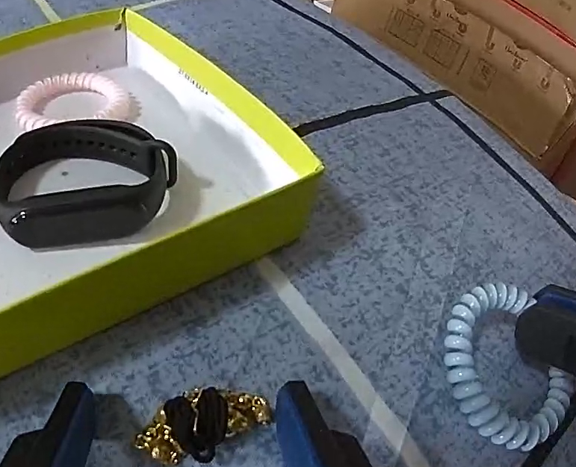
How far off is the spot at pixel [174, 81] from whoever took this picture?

19.5 cm

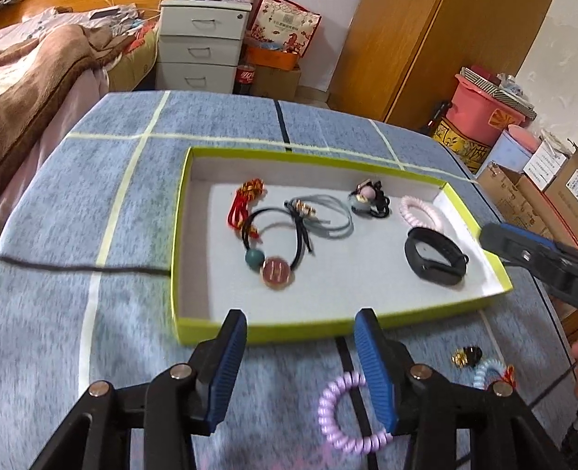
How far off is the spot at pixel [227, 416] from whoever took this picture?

12.6 cm

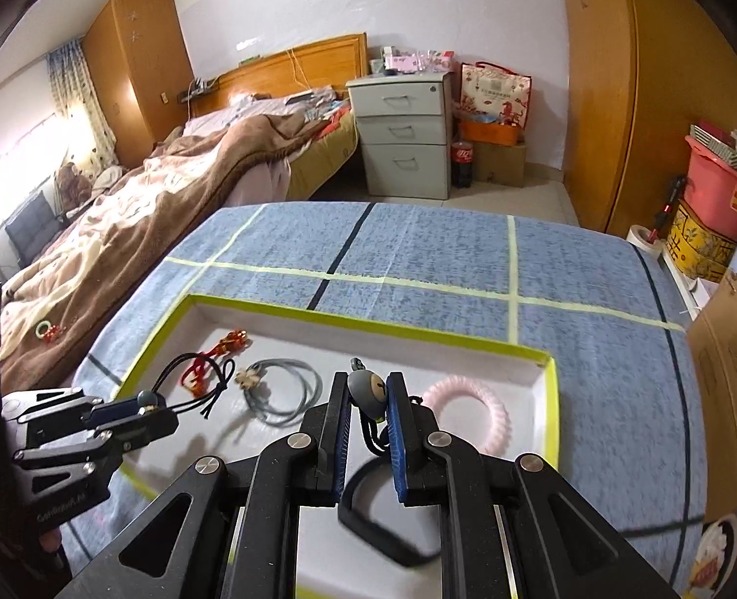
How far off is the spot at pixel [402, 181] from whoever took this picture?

128.7 cm

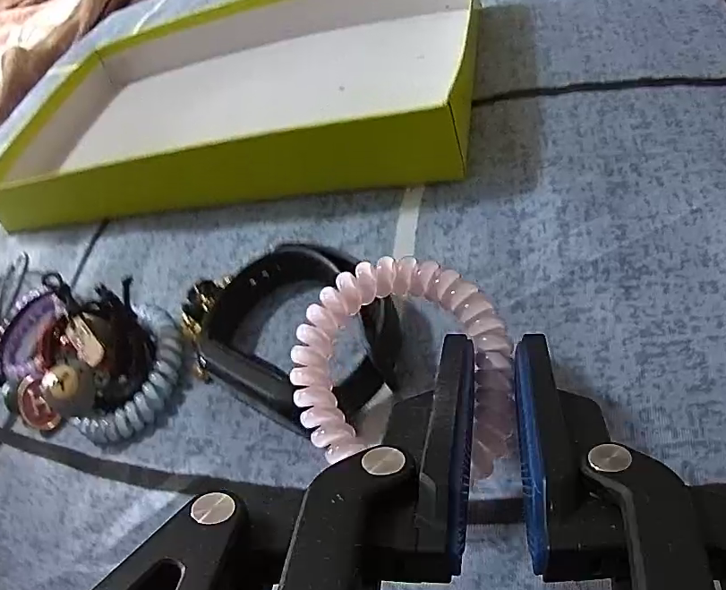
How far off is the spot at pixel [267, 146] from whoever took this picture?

18.8 cm

